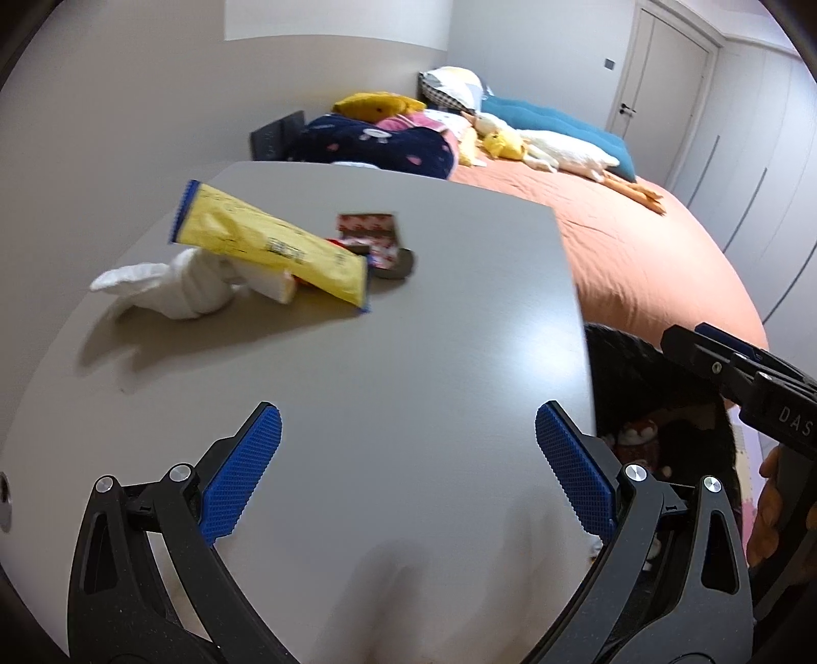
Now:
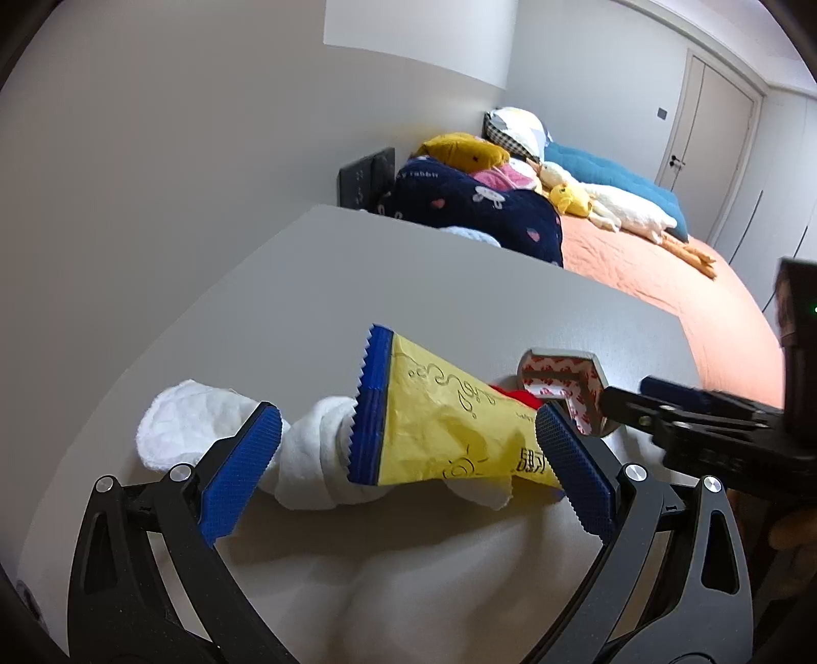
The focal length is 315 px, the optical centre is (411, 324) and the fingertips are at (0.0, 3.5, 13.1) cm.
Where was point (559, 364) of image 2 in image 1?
[367, 222]
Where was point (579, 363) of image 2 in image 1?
[384, 220]
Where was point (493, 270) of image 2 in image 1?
[369, 187]
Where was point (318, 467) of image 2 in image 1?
[180, 292]
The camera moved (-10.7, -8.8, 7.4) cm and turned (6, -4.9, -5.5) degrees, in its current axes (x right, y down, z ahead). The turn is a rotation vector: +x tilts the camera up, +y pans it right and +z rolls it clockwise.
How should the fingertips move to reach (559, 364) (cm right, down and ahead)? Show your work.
Match in image 1: (367, 222)
Lens distortion: too large to triangulate
Estimated depth ≈ 19.2 cm
Right of the camera ≈ 9.9 cm
Down from the camera ≈ 2.7 cm
From the fingertips = (right, down, depth) - fingertips = (9.9, 2.7, 19.2) - (0.0, 3.5, 13.1) = (9.9, -0.8, 6.1) cm
Between the fingers? no
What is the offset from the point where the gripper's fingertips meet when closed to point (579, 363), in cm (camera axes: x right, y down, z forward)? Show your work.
Match in image 1: (384, 220)
Lens distortion: too large to triangulate
Estimated depth ≈ 19.0 cm
Right of the camera ≈ 11.4 cm
Down from the camera ≈ 2.7 cm
From the fingertips = (right, down, depth) - fingertips = (11.4, 2.7, 19.0) - (0.0, 3.5, 13.1) = (11.4, -0.8, 5.9) cm
Between the fingers? no
